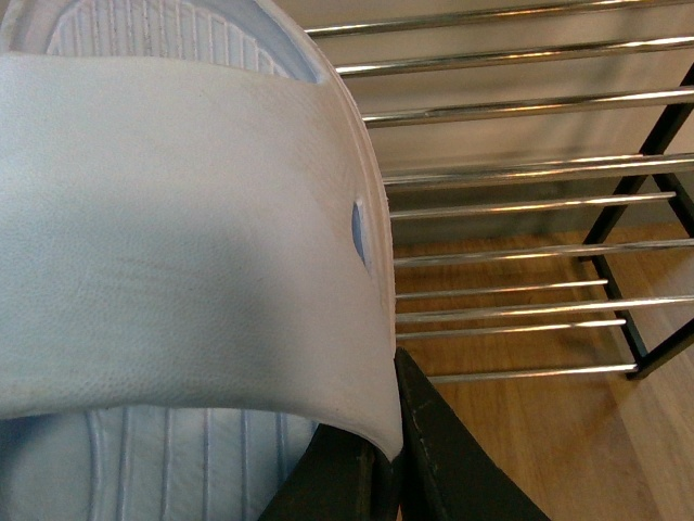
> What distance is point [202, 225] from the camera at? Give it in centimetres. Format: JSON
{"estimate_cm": 6.5}
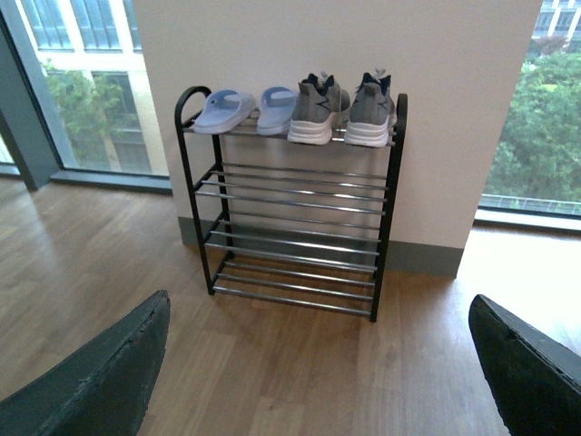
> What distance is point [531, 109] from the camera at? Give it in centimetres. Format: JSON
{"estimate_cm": 120.6}
